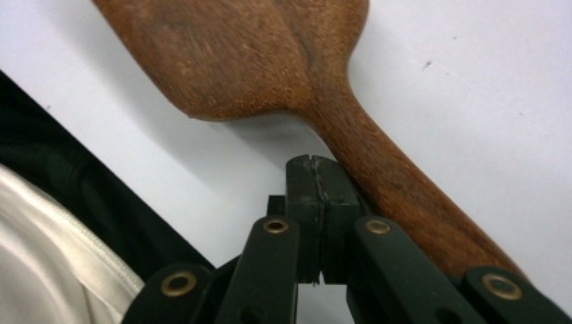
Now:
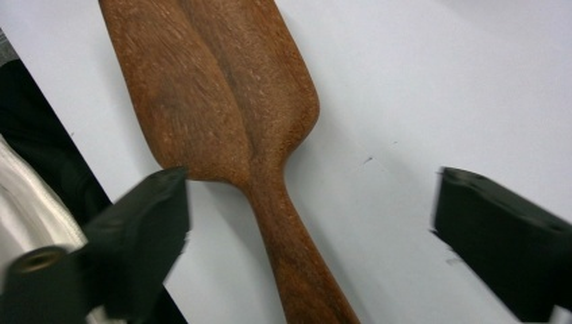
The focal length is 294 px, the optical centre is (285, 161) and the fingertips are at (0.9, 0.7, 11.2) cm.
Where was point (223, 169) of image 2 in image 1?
[274, 91]
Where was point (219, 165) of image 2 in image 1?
[267, 87]
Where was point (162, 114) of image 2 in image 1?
[169, 38]
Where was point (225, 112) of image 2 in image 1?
[257, 13]
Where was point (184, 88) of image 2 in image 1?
out of view
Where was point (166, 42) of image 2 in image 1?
out of view
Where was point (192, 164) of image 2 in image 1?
[229, 95]
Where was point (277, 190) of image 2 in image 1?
[351, 103]
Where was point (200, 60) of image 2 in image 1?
out of view
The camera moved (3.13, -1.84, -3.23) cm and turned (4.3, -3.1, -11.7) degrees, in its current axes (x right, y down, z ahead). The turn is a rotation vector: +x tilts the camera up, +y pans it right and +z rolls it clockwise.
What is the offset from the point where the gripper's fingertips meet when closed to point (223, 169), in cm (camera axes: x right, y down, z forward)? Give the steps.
In image 1: (274, 91)
Lens distortion: small
Corrected for the turn = (274, 91) rotated by (-4.3, 3.1, 11.7) degrees = (302, 115)
Disparity in x = 302 - 223 = 79 px
Pixels from centre = 302 - 285 = 17 px
Depth = (focal length * move right - pixels from centre * move ahead) / disparity = (294 * 3.13 - 17 * (-3.23)) / 79 = (920.22 - (-54.91)) / 79 = 975.13 / 79 = 12.3 cm
Right of the camera = (x - centre x) * depth / focal length = (223 - 285) * 12.3 / 294 = -2.6 cm
Down from the camera = (y - centre y) * depth / focal length = (169 - 161) * 12.3 / 294 = 0.3 cm
Offset = (right, down, depth) - fingertips = (-2.6, 0.3, 12.3) - (0.9, 0.7, 11.2) = (-3.5, -0.4, 1.1) cm
If I closed now, would that point be between the fingertips? maybe
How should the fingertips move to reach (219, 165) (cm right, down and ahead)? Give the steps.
In image 1: (267, 87)
Lens distortion: small
Corrected for the turn = (267, 87) rotated by (-4.3, 3.1, 11.7) degrees = (296, 109)
Disparity in x = 296 - 219 = 77 px
Pixels from centre = 296 - 285 = 11 px
Depth = (focal length * move right - pixels from centre * move ahead) / disparity = (294 * 3.13 - 11 * (-3.23)) / 77 = (920.22 - (-35.53)) / 77 = 955.75 / 77 = 12.4 cm
Right of the camera = (x - centre x) * depth / focal length = (219 - 285) * 12.4 / 294 = -2.8 cm
Down from the camera = (y - centre y) * depth / focal length = (165 - 161) * 12.4 / 294 = 0.2 cm
Offset = (right, down, depth) - fingertips = (-2.8, 0.2, 12.4) - (0.9, 0.7, 11.2) = (-3.7, -0.5, 1.2) cm
If I closed now, would that point be between the fingertips? maybe
